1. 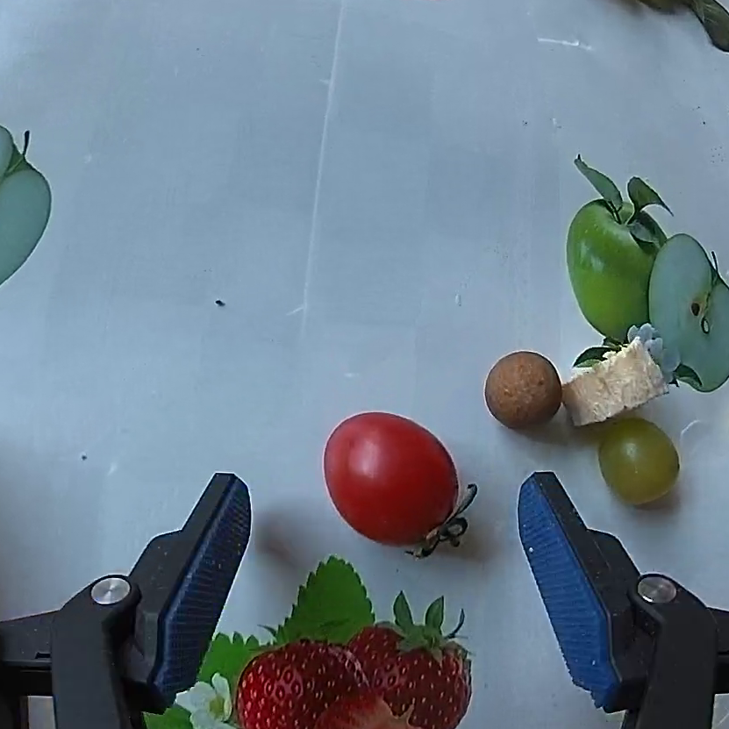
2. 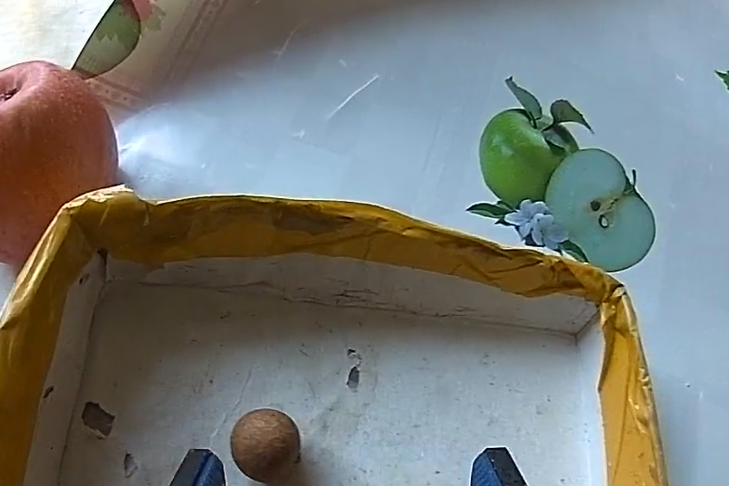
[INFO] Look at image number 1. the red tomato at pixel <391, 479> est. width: 3.3 cm
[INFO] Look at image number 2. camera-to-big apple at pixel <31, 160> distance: 15.4 cm
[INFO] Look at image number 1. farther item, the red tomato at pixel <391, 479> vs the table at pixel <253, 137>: the table
